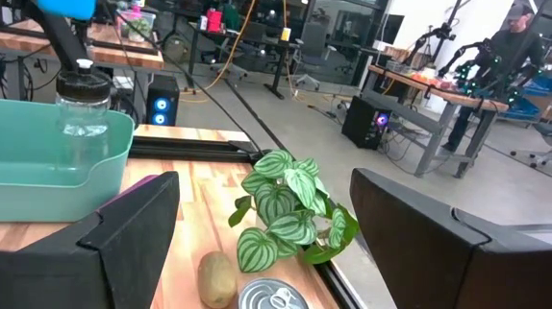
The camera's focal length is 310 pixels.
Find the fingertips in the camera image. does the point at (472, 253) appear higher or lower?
lower
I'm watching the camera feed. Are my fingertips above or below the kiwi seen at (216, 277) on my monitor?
above
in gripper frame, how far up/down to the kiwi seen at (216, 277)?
0.237 m down
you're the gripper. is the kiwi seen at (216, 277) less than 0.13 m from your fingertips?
no
